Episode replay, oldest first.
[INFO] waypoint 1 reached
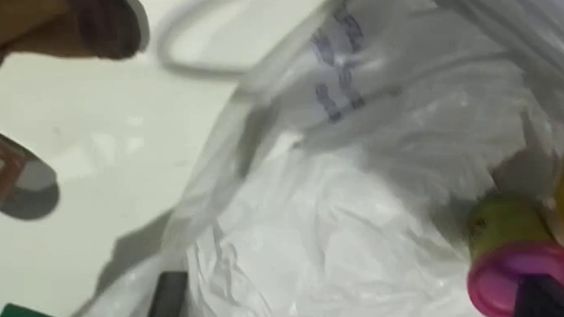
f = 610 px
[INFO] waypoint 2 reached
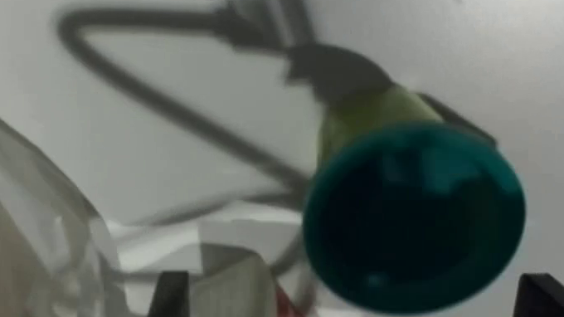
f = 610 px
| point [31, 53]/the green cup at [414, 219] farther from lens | Point [31, 53]. |
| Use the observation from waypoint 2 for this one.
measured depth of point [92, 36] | 0.179 metres. |
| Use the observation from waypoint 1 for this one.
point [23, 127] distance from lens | 0.317 metres. |
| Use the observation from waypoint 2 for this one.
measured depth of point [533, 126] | 0.192 metres. |
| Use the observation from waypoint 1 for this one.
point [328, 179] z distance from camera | 0.319 metres. |
